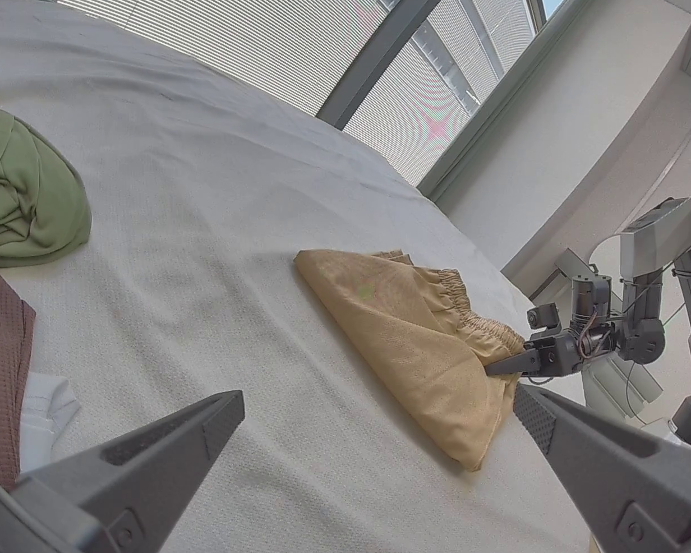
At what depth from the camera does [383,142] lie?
5.353 feet

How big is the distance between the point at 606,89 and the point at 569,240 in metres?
1.272

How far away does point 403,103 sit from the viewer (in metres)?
1.467

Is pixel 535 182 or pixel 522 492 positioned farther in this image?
pixel 535 182

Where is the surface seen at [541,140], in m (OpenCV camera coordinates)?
(1.352, -0.928, 1.609)

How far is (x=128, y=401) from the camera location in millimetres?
125

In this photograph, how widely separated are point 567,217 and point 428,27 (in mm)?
1833

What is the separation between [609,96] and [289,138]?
2201mm

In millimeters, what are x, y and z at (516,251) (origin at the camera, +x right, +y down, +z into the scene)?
(1189, -158, 1813)

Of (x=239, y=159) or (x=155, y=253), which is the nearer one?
(x=155, y=253)

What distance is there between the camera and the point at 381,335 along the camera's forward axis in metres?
0.246

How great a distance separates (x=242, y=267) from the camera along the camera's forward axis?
0.802 feet

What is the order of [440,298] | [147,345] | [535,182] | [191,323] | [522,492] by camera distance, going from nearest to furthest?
[147,345]
[191,323]
[522,492]
[440,298]
[535,182]

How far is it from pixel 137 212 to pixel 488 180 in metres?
2.149

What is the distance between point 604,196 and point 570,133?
0.823 metres

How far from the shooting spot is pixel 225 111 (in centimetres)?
51.4

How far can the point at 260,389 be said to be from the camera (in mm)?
179

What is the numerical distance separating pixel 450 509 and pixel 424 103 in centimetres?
186.7

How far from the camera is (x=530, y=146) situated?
166.0 centimetres

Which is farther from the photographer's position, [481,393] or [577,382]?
[577,382]

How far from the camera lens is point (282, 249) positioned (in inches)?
11.79

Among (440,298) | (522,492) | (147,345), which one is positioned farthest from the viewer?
(440,298)

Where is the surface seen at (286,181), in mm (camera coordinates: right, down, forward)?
(-94, -146, 437)
